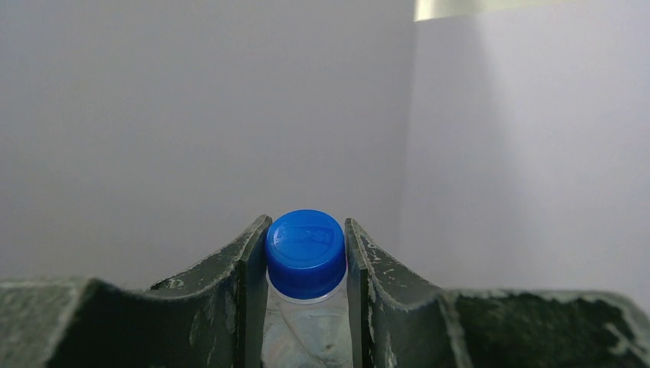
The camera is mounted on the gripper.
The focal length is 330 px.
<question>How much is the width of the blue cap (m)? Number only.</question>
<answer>0.028</answer>
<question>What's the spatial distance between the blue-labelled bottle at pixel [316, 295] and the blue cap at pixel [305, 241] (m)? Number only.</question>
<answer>0.020</answer>
